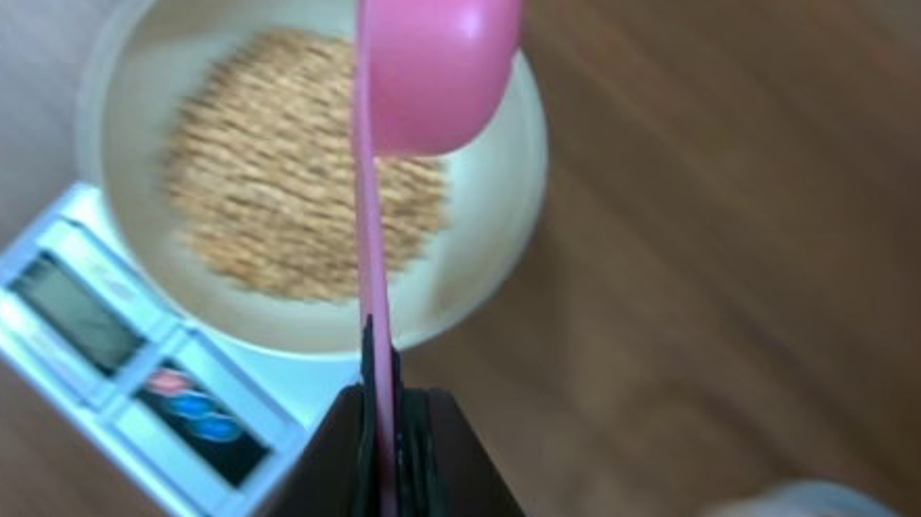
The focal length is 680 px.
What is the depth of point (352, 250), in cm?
29.5
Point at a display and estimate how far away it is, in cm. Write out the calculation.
Pixel: (84, 321)
Opposite edges: (26, 268), (126, 360)
Size in pixels = √((126 − 26)² + (360 − 268)²) = 136 px
Real size ≈ 6.1 cm
Distance = focal length × real size ÷ size in pixels = 680 × 6.1 ÷ 136 = 30.5 cm
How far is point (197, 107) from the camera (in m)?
0.297
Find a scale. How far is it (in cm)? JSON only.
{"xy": [201, 409], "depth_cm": 29.7}
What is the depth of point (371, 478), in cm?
7.2
